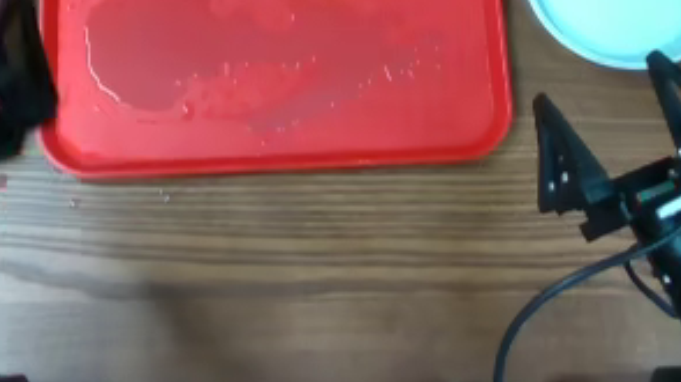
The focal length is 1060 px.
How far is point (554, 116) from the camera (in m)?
0.700
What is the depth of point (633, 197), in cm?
66.4
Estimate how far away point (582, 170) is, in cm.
66.9
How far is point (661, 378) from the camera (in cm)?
72.5
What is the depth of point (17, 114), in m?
0.623
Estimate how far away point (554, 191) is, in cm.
70.6
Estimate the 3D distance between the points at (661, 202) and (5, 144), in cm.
40.4
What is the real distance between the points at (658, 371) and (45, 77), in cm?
45.9
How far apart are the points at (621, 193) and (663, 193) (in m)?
0.029
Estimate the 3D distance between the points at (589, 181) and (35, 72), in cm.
34.7
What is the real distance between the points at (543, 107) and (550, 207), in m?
0.067
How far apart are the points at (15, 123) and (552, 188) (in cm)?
35.3
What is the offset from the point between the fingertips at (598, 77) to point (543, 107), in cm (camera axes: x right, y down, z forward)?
-4.4, 2.0, -2.3
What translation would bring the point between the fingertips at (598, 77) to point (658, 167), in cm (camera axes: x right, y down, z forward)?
2.2, 5.6, -5.9
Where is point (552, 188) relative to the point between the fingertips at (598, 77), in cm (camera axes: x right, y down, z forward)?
-3.8, 7.4, -2.3
